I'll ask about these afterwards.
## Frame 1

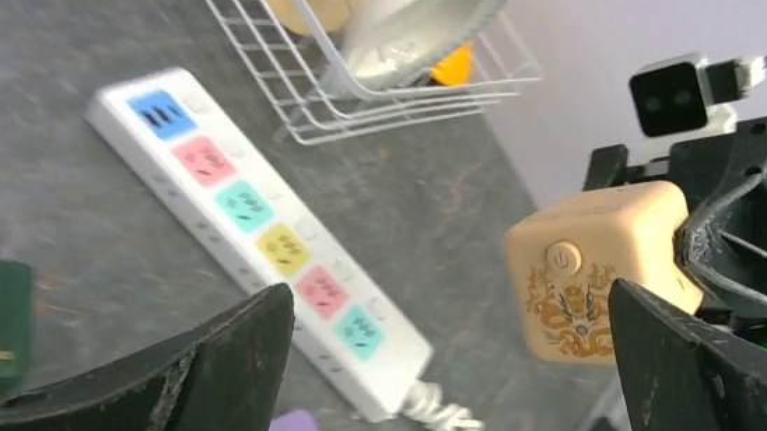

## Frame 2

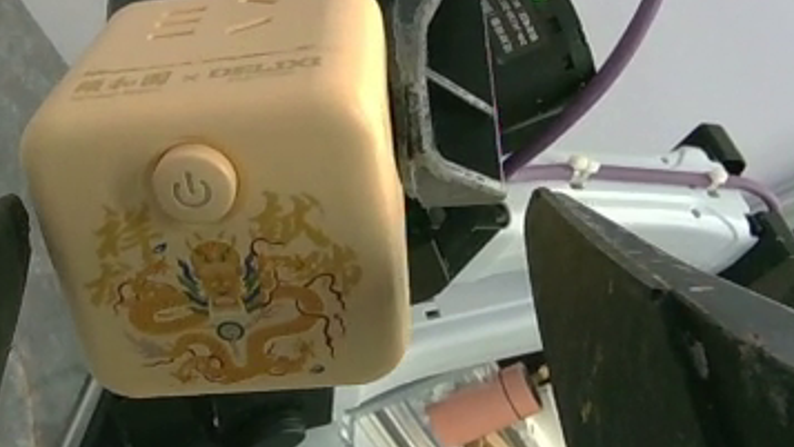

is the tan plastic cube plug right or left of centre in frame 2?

left

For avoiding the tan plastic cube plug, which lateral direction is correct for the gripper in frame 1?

left

